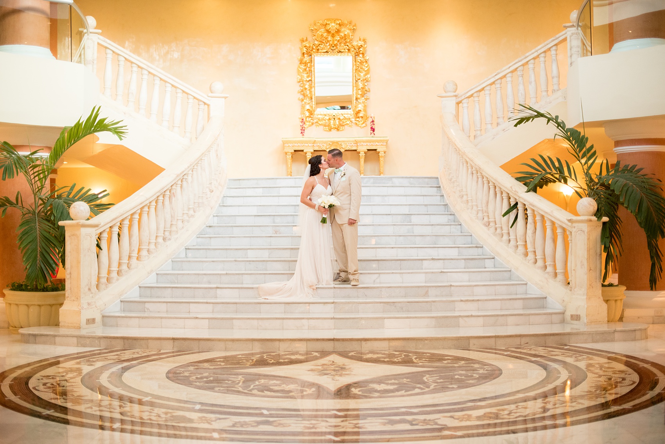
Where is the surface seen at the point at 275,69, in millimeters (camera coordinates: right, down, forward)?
(-1165, -3135, 12469)

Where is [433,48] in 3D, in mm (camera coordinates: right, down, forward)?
(2061, -3546, 12383)

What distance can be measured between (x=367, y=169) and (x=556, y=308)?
6.64m

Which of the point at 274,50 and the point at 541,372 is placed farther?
the point at 274,50

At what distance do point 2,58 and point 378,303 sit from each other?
499 centimetres

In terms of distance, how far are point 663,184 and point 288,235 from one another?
4.44 m

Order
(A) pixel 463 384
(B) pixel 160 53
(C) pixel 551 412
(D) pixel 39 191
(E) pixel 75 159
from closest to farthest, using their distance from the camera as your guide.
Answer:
(C) pixel 551 412 → (A) pixel 463 384 → (D) pixel 39 191 → (E) pixel 75 159 → (B) pixel 160 53

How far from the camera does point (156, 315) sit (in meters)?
5.93

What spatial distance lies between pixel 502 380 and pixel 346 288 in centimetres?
252

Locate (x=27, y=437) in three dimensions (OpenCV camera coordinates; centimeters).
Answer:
(-150, 106, 297)

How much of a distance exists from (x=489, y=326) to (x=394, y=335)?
104 centimetres

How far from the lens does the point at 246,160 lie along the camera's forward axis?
40.5ft

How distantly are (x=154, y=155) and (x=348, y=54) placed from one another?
5436 millimetres

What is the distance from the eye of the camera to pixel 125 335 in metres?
5.37

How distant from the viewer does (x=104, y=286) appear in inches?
242

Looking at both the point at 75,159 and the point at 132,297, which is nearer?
the point at 132,297

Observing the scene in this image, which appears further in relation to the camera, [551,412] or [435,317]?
[435,317]

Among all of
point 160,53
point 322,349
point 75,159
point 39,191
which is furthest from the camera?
point 160,53

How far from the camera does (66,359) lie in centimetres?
489

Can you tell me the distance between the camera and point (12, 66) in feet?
22.4

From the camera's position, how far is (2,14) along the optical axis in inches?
278

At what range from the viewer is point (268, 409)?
344cm

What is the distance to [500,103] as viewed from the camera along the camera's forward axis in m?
8.70
